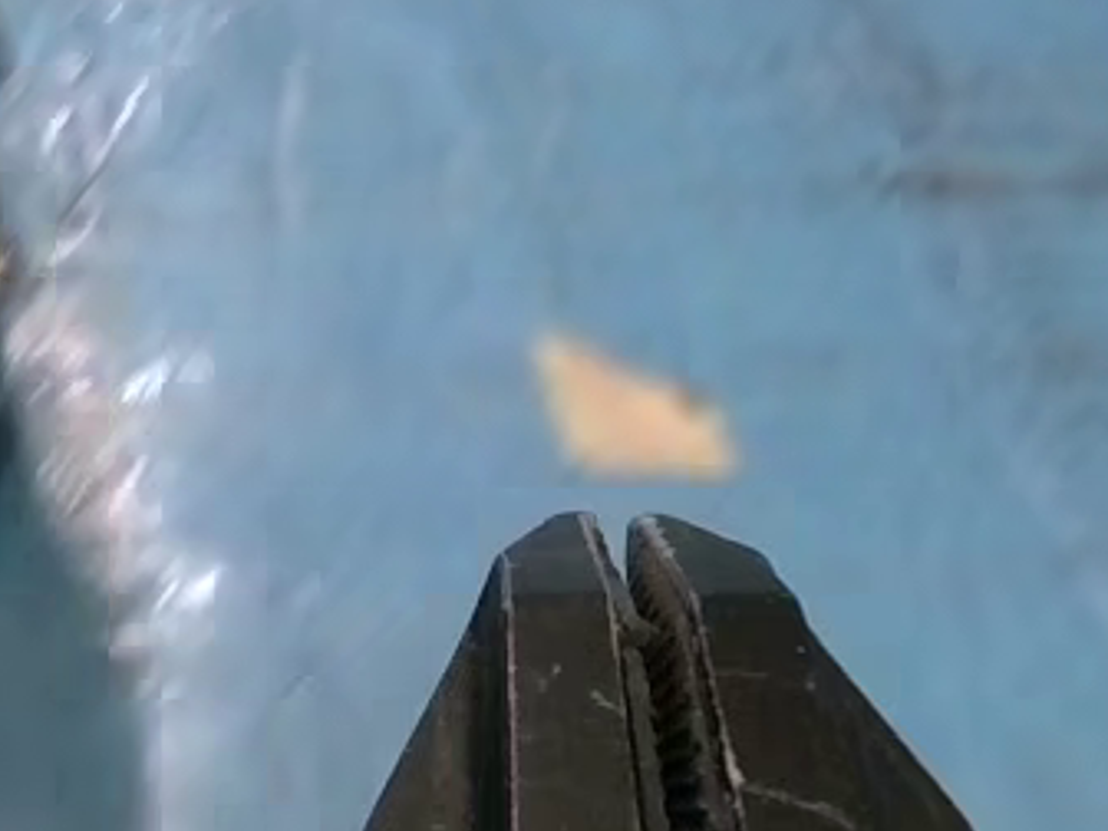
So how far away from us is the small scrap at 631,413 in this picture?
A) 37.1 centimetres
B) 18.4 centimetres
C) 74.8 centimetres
B
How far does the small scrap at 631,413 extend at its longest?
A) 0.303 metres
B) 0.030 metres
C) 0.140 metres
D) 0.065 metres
B
